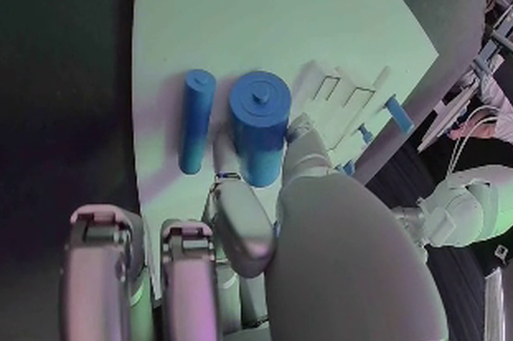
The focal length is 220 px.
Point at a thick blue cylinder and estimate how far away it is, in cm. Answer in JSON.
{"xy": [259, 124], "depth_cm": 10.8}
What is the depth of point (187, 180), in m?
0.15
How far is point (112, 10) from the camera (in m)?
0.06
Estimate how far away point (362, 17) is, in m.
0.13
